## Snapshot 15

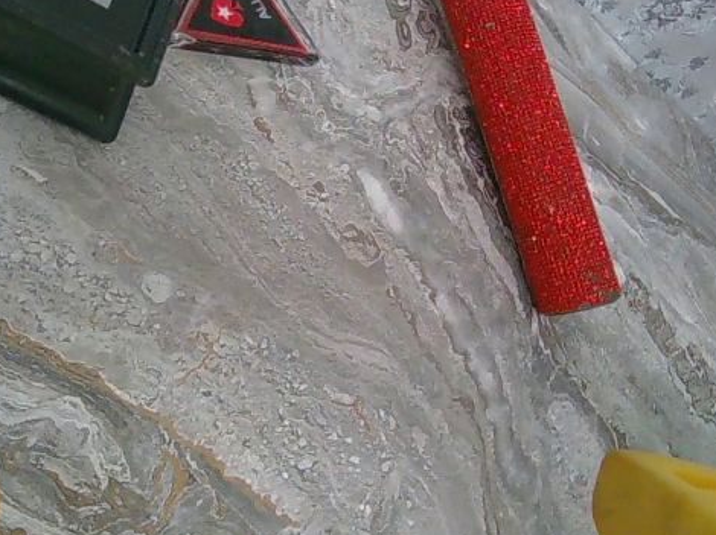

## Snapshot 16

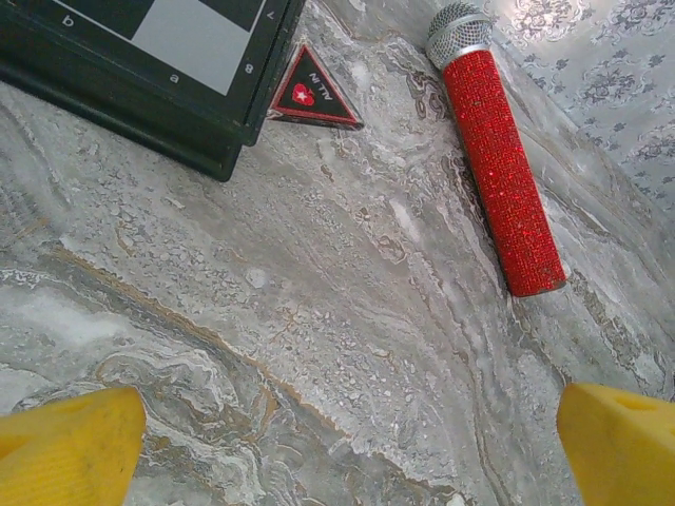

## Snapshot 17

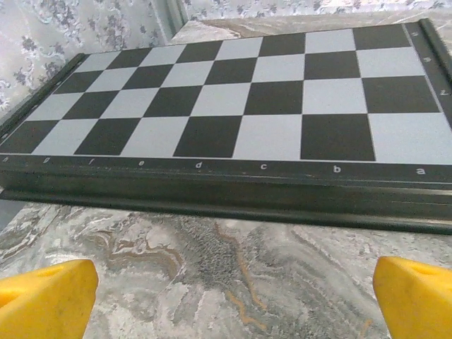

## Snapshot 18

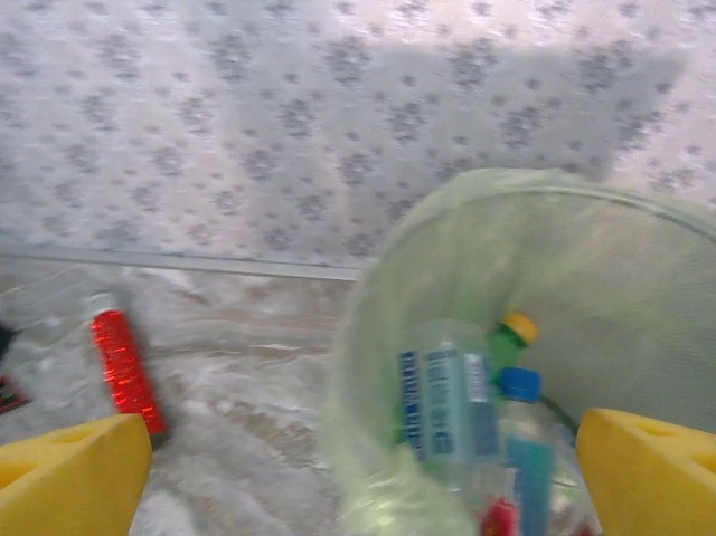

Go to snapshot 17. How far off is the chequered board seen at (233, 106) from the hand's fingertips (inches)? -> around 5.3 inches
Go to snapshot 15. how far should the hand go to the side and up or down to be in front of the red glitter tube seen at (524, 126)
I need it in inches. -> right 4.5 inches / up 0.3 inches
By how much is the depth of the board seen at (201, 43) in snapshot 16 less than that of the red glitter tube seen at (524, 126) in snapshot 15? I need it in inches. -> 4.3 inches
